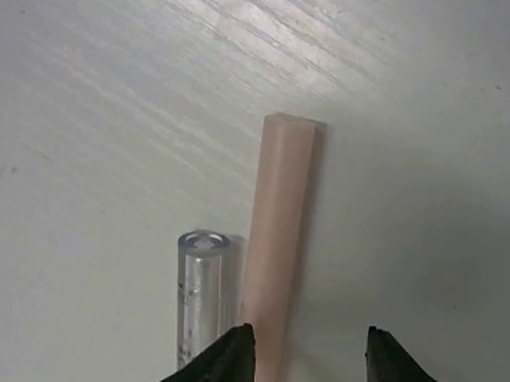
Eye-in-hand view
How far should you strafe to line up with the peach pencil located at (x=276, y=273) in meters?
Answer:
left by 0.010
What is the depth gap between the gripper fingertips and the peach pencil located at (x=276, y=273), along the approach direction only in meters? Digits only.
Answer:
0.020
